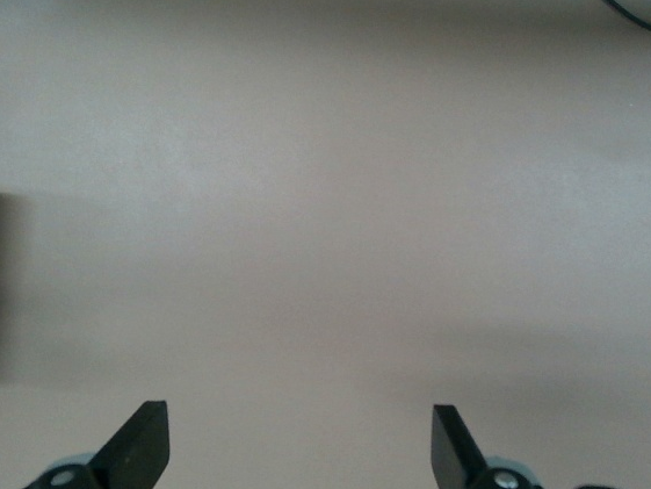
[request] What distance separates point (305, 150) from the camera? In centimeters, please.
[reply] Around 56.2 cm
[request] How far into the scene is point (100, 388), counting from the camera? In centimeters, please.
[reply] Around 58.4 cm
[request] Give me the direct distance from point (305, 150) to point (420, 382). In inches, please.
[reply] Around 12.9 in
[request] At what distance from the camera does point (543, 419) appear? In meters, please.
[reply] Around 0.560 m
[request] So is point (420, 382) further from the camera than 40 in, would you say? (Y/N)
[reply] N
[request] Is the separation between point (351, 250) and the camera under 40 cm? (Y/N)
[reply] N
